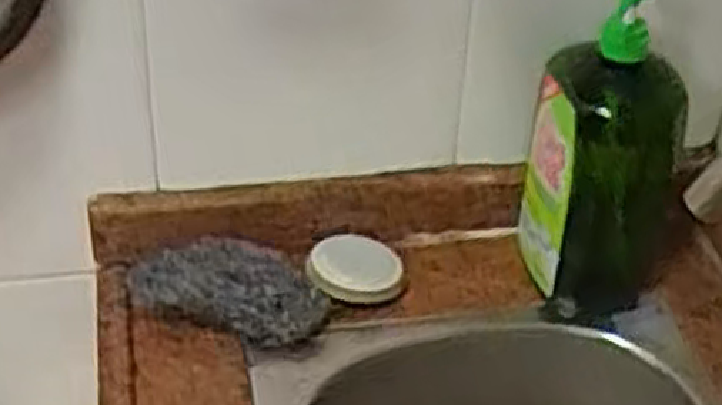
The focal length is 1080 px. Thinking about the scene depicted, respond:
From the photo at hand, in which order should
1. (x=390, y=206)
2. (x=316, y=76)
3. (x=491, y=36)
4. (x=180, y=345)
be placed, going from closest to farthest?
(x=180, y=345) < (x=390, y=206) < (x=491, y=36) < (x=316, y=76)

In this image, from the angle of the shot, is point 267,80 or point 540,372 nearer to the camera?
point 540,372

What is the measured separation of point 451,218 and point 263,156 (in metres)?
0.512

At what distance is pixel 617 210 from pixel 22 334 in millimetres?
519

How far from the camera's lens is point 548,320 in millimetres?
917

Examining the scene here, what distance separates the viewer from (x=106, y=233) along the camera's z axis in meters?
0.910

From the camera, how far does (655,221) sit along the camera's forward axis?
0.905m

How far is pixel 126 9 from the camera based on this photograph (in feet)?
3.463

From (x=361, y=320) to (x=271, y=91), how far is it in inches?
18.62

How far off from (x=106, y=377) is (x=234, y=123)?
59.0 centimetres

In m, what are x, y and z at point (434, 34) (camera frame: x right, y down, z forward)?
(0.075, -0.171, 1.101)

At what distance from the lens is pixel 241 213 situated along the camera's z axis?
926 mm

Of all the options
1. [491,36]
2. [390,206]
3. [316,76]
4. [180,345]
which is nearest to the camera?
[180,345]

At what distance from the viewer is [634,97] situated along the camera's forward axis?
0.816 metres

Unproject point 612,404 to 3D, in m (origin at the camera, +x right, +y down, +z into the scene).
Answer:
(0.209, 0.168, 0.895)

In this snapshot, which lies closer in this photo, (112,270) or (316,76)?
(112,270)

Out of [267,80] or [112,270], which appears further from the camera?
[267,80]

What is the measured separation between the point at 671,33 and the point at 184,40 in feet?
1.724

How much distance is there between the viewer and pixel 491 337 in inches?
34.90

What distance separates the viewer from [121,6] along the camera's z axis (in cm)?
104.4

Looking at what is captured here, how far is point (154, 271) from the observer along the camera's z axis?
0.906 metres

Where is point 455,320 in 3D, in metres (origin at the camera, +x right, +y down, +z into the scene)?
(0.079, 0.097, 0.900)

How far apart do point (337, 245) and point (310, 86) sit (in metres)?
0.360
